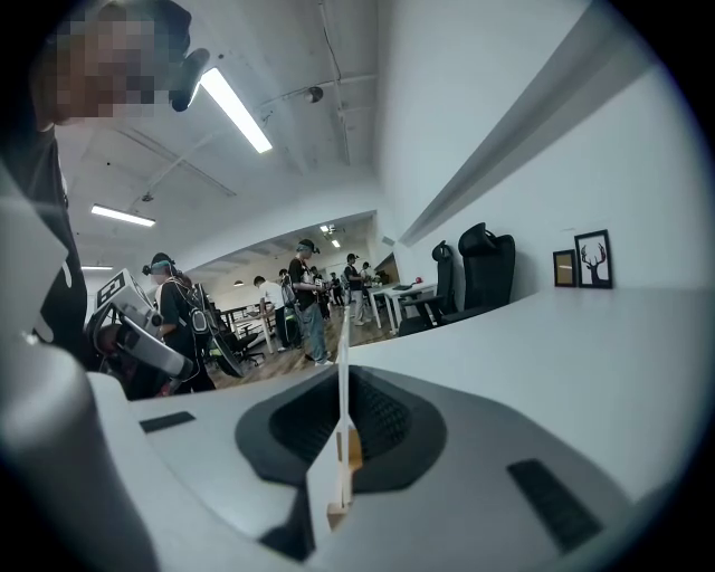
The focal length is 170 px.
In terms of distance from the camera, does pixel (423, 259) exceed pixel (393, 241)? (yes/no)
Answer: No.
Give me the range from the camera to pixel (475, 365). In m, please. Leave out the unit.
Answer: 0.29
What's the depth to pixel (298, 172), in m? Leave out the unit.
Answer: 2.85
How far is pixel (327, 168) from me, looking through this camera, in m? Leave out the unit.
Answer: 2.83
camera to pixel (445, 146) distance pls
In m, please. Leave out the unit.
Answer: 0.81
Is the gap between the camera and pixel (348, 197) smaller than 4.7 m? (yes/no)
Answer: Yes.
